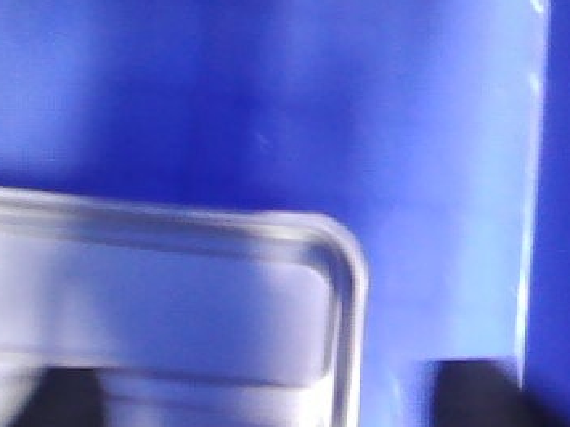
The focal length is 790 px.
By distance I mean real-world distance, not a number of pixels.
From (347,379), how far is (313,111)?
0.086 m

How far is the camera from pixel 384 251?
227 millimetres

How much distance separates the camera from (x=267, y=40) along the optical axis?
0.247 metres

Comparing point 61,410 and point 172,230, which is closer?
point 61,410

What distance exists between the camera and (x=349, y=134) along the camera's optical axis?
0.240 m

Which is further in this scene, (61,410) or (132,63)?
(132,63)

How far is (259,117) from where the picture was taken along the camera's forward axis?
24.1cm

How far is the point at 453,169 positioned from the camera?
23.8cm

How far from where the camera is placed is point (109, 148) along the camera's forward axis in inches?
9.27

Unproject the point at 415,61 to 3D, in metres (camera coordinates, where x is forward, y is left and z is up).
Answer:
(0.246, -0.040, 0.047)

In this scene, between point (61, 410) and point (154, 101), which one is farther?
point (154, 101)

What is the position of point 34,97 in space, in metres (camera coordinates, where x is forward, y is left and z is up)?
(0.239, 0.077, 0.036)

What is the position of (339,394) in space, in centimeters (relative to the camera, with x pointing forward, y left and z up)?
(19.4, -1.3, -4.4)

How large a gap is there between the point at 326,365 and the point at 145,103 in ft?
0.327

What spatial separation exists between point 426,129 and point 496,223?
1.38 inches

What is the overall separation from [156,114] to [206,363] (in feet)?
0.277

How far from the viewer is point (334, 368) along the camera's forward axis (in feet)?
0.643

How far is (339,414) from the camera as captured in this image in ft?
0.634

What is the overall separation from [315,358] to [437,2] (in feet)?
0.401

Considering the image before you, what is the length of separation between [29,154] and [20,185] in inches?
0.42

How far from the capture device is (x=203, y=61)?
0.805ft
